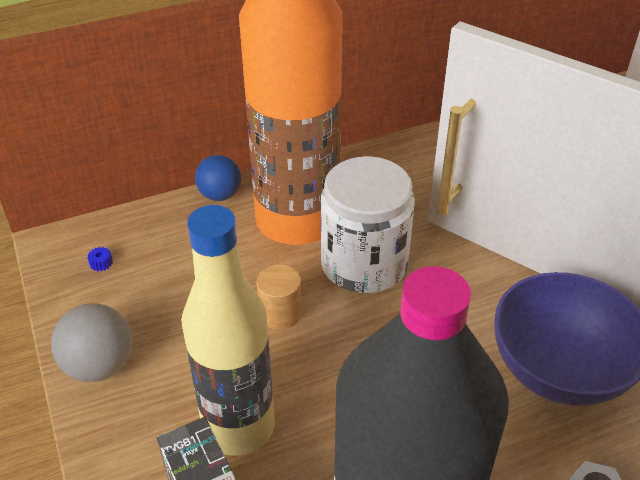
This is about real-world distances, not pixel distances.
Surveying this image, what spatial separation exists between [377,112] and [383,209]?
40.9cm

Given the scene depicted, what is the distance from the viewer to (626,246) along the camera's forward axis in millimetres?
704

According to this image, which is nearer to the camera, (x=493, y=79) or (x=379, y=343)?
(x=379, y=343)

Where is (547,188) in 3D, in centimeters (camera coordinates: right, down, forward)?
(20.3, -4.6, 71.9)

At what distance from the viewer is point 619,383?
2.206ft

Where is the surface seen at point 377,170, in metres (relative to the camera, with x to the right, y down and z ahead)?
(0.052, -0.063, 0.735)

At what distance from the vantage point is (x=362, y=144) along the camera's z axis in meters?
0.934

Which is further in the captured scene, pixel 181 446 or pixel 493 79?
pixel 493 79

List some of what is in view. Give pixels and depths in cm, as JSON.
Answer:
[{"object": "ball", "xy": [218, 178], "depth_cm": 83.1}, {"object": "gear", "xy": [100, 259], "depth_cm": 78.7}]

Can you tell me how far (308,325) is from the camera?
74.3 cm

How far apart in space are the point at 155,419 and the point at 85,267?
198 mm

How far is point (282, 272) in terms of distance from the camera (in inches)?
28.64

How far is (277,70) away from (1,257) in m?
1.397

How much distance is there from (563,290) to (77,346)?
42.3 centimetres

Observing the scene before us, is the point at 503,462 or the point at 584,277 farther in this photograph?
the point at 584,277

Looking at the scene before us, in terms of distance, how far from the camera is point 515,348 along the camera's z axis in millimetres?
710

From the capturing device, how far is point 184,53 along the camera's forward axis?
0.907 meters

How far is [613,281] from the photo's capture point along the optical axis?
736mm
